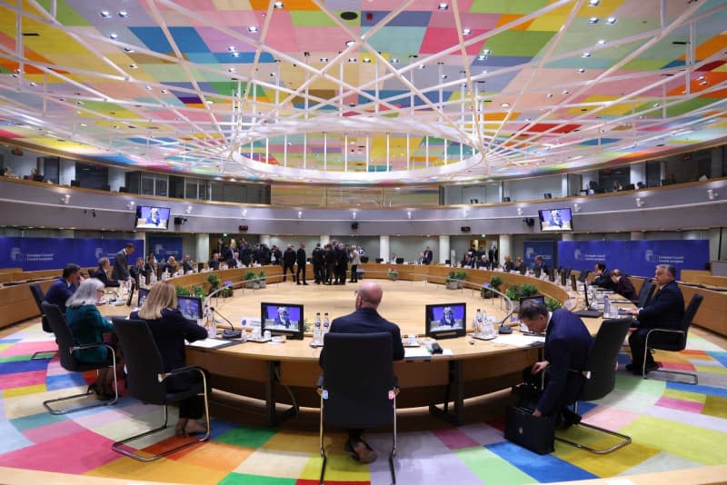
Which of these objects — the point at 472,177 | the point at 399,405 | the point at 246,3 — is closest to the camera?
the point at 399,405

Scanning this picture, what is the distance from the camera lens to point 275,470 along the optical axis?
10.9 ft

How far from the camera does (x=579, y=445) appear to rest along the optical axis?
3.67 meters

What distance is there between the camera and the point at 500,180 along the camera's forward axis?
22.8m

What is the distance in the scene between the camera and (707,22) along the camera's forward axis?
22.5 feet

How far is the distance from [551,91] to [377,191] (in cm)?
1451

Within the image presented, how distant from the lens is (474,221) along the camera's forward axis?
22250 millimetres

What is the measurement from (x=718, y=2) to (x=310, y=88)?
7.92 metres

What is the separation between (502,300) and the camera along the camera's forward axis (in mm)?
12875

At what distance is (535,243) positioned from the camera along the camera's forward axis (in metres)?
21.4

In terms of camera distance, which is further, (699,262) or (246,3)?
(699,262)

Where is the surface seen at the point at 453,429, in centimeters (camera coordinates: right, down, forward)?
(87, 180, 411)

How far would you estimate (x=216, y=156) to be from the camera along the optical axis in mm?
15734

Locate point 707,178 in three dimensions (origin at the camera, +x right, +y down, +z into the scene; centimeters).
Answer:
(1155, -215, 1434)

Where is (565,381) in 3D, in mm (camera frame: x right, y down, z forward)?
(1684, 1162, 3557)

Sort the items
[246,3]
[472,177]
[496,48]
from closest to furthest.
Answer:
[246,3] < [496,48] < [472,177]

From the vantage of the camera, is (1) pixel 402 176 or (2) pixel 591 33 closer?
(2) pixel 591 33

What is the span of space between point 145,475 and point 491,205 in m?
20.6

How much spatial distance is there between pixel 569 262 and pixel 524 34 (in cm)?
1408

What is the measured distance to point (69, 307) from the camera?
4680mm

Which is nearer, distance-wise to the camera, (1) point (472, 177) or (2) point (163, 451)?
(2) point (163, 451)

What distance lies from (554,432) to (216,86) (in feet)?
33.6

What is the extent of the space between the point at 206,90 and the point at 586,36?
866 cm
